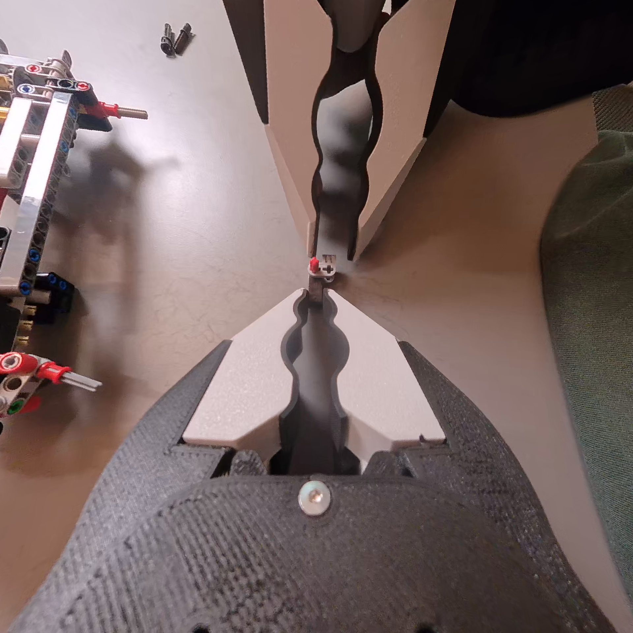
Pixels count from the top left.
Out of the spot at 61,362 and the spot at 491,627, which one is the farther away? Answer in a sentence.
My answer is the spot at 61,362.
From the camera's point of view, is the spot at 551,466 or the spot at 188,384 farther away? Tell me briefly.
Farther: the spot at 551,466
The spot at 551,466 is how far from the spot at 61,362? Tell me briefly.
About 26.9 cm, straight-line.
